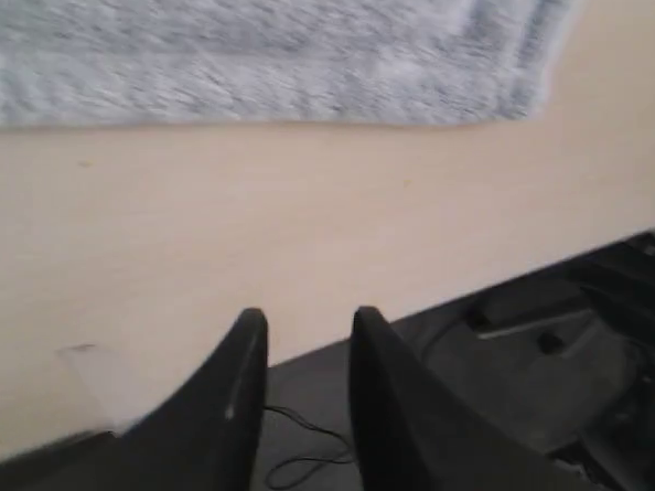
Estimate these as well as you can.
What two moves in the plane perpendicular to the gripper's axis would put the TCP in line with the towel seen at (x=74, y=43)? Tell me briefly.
It's 6.4cm left and 6.0cm up in the gripper's frame.
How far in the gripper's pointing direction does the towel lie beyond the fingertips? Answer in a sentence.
Measured along the approach axis, the fingertips are short of the towel by 5.4cm.
